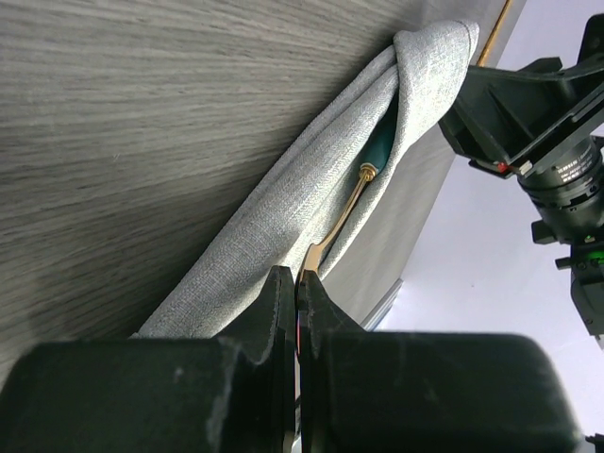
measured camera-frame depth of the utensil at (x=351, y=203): 18.6 cm
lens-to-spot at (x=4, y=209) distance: 8.2 cm
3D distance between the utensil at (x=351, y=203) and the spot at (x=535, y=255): 62.2 cm
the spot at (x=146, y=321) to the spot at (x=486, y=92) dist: 25.2 cm
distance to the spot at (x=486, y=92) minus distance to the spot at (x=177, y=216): 12.2 cm
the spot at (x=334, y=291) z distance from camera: 36.4 cm
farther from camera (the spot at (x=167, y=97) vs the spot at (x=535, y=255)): the spot at (x=535, y=255)
